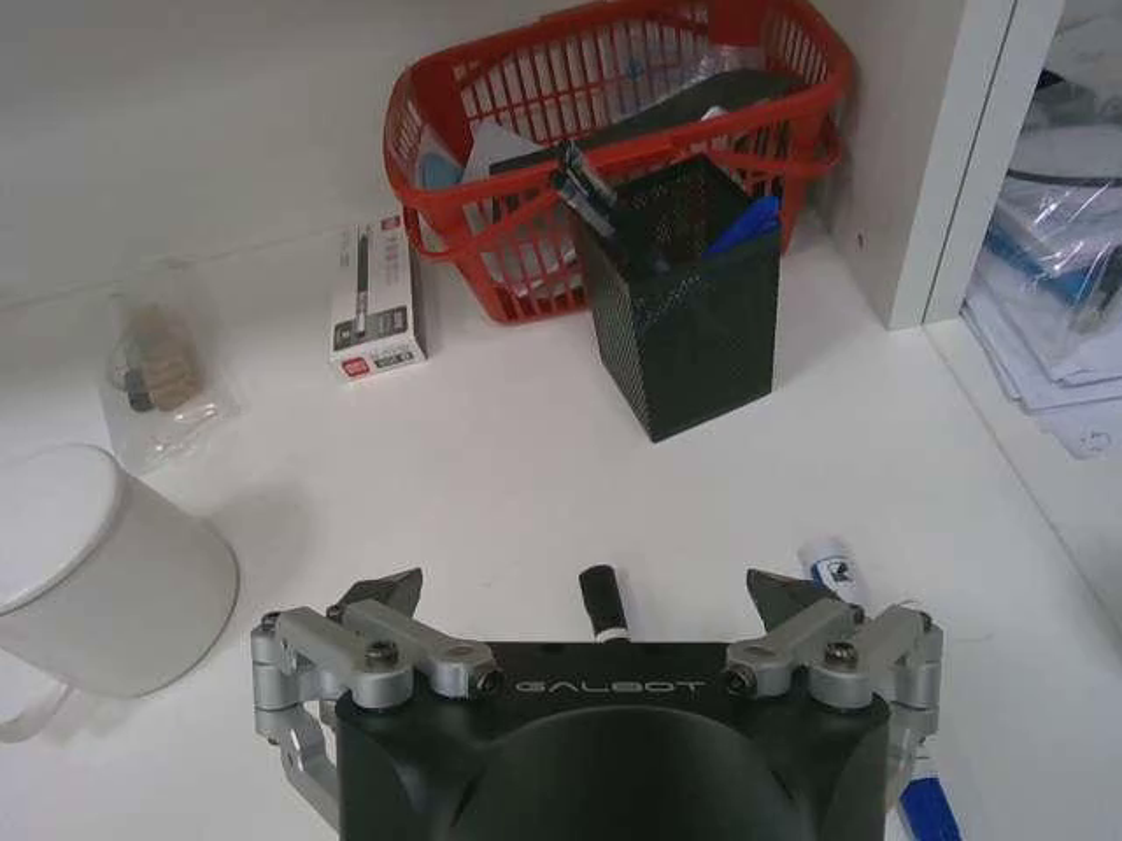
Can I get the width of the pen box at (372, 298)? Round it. That'd be about 0.06 meters.
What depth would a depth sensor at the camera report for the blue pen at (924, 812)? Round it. About 0.23 meters.
